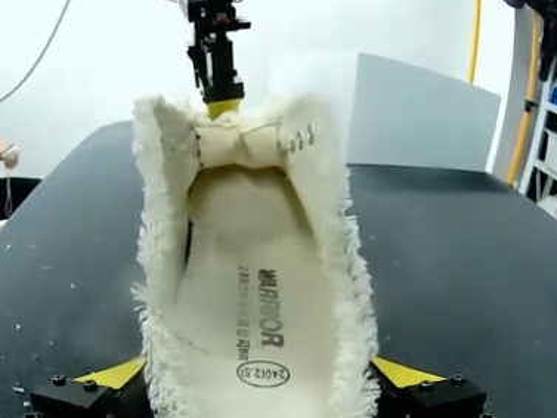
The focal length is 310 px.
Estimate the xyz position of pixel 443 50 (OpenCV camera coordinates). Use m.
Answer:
(1.008, -1.003, 1.548)

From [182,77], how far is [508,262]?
147.8 cm

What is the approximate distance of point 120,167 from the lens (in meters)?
0.34

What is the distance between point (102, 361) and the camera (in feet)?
0.37

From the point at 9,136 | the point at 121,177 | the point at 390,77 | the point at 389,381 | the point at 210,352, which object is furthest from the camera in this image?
the point at 9,136

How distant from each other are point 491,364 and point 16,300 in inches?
10.90

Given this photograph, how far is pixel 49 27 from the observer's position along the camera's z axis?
3.376 feet

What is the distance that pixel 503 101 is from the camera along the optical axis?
1.63 meters

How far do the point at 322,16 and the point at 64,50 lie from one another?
1274 millimetres

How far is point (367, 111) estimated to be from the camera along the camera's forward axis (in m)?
0.36

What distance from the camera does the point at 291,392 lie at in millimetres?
91

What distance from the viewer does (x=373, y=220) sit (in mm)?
254

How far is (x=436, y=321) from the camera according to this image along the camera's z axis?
0.15m

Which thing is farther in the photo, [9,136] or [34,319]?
[9,136]

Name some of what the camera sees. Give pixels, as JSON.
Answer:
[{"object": "insole", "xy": [257, 302]}]

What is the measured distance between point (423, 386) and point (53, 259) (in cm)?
22.6

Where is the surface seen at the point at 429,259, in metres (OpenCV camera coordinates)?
(0.110, 0.033, 0.207)

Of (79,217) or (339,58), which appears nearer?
(79,217)
